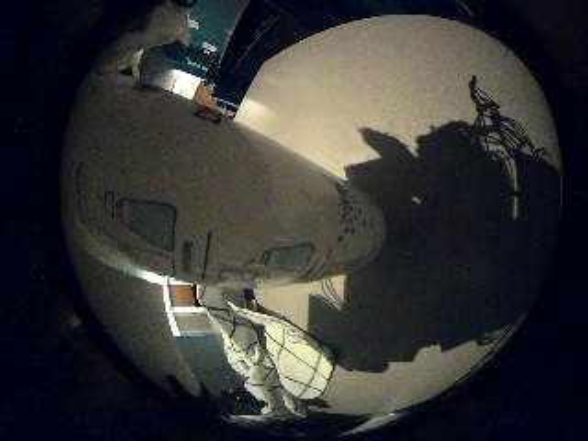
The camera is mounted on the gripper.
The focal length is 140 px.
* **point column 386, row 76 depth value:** 9 centimetres
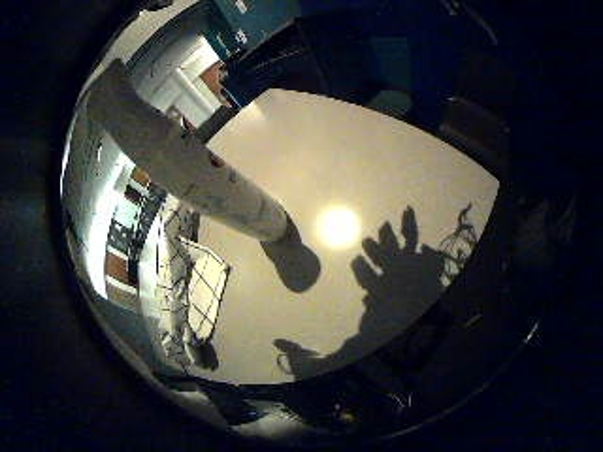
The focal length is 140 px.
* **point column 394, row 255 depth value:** 12 centimetres
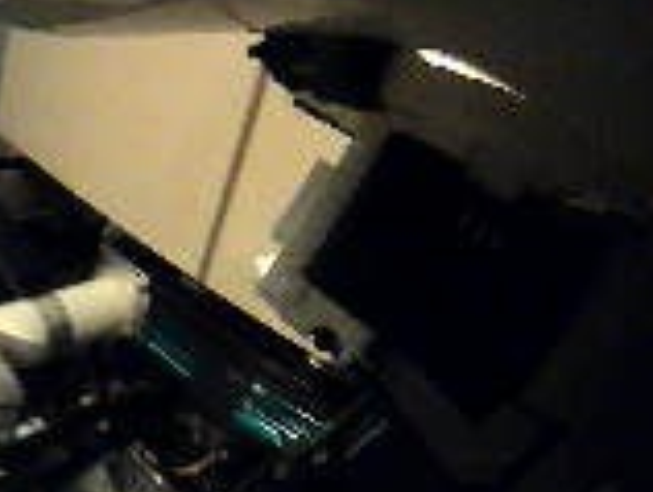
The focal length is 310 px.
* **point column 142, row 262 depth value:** 46 centimetres
